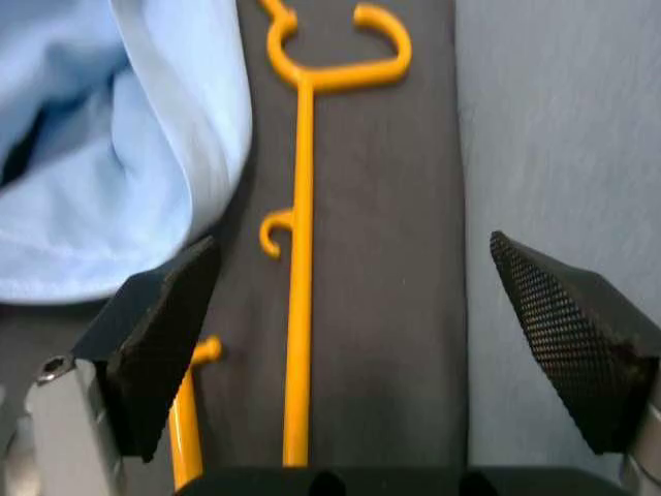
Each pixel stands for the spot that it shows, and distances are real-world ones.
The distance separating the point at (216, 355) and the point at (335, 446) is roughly 7.5 cm.
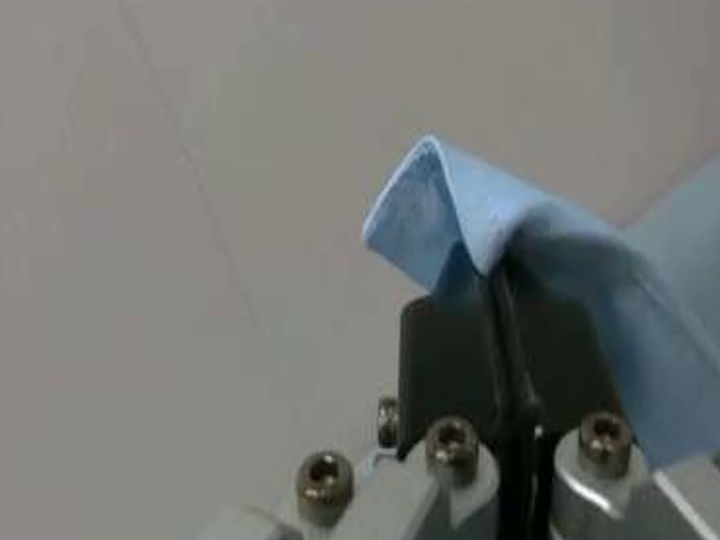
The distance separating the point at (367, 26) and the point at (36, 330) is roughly 34.1 cm.
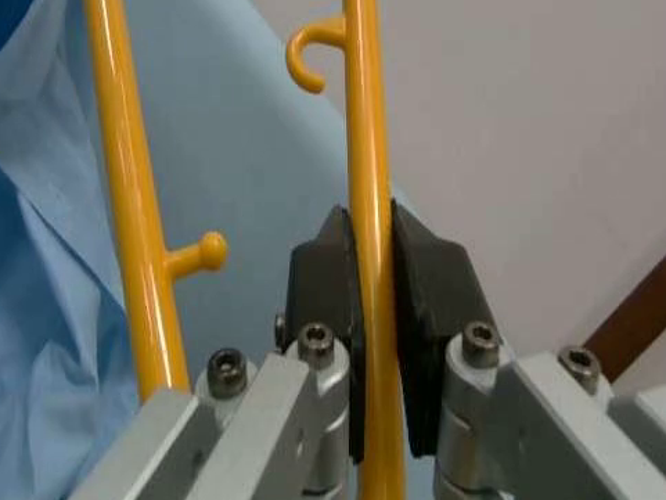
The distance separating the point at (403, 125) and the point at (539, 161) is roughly 19.9 cm.
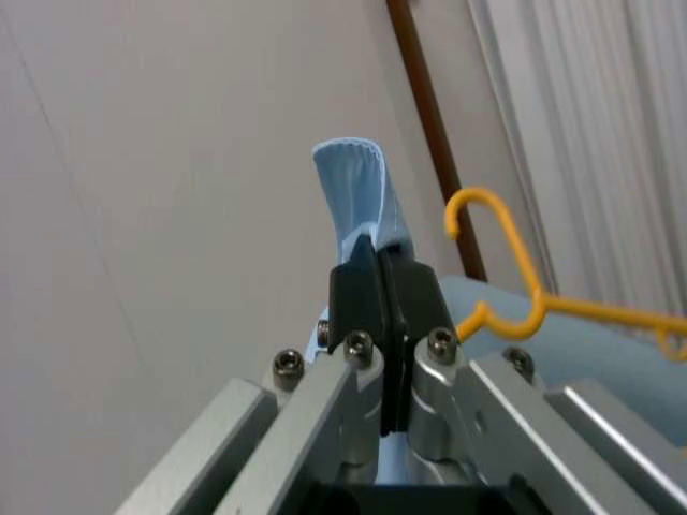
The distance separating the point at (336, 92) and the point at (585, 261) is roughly 87.0 cm.
